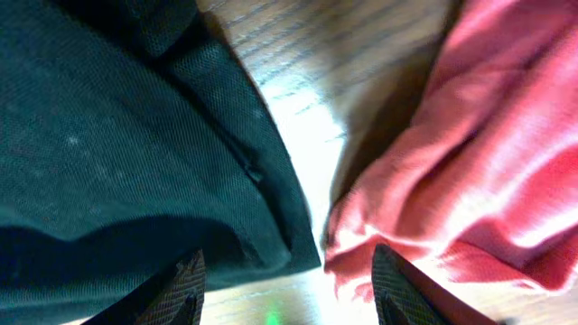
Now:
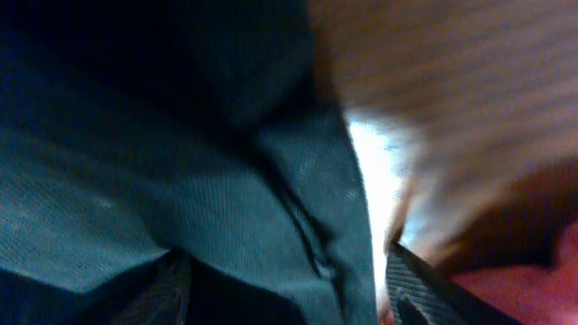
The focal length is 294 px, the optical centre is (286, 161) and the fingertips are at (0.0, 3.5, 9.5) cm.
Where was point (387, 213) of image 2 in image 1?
[294, 129]
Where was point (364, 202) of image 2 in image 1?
[272, 121]
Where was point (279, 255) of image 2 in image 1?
[217, 168]
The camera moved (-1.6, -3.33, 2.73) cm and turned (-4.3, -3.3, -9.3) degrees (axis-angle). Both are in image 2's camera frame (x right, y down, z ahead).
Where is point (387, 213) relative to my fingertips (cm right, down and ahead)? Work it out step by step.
In image 1: (294, 129)
Lens distortion: small
With the camera's turn undone = (294, 129) rotated by (4.3, 3.3, 9.3) degrees = (318, 110)
Shift in y = 110 − 213 = -103 px
Pixels from centre = 110 − 161 = -51 px
Depth = (focal length × move down − pixels from centre × move ahead) / shift = (294 × (-3.33) − (-51) × 2.73) / (-103) = (-979.02 − (-139.23)) / (-103) = -839.79 / (-103) = 8.2 cm
Right of the camera = (x − centre x) × depth / focal length = (387 − 286) × 8.2 / 294 = 2.8 cm
Down from the camera = (y − centre y) × depth / focal length = (213 − 161) × 8.2 / 294 = 1.5 cm
From the fingertips = (right, down, depth) − fingertips = (2.8, 1.5, 8.2) − (0.0, 3.5, 9.5) = (2.8, -2.0, -1.3) cm
Between the fingers? no
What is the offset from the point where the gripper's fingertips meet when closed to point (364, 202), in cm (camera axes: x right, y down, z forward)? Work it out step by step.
In image 1: (272, 121)
Lens distortion: small
With the camera's turn undone = (272, 121) rotated by (4.3, 3.3, 9.3) degrees = (297, 98)
Shift in y = 98 − 202 = -104 px
Pixels from centre = 98 − 161 = -63 px
Depth = (focal length × move down − pixels from centre × move ahead) / shift = (294 × (-3.33) − (-63) × 2.73) / (-104) = (-979.02 − (-171.99)) / (-104) = -807.03 / (-104) = 7.8 cm
Right of the camera = (x − centre x) × depth / focal length = (364 − 286) × 7.8 / 294 = 2.1 cm
Down from the camera = (y − centre y) × depth / focal length = (202 − 161) × 7.8 / 294 = 1.1 cm
From the fingertips = (right, down, depth) − fingertips = (2.1, 1.1, 7.8) − (0.0, 3.5, 9.5) = (2.1, -2.4, -1.7) cm
Between the fingers? no
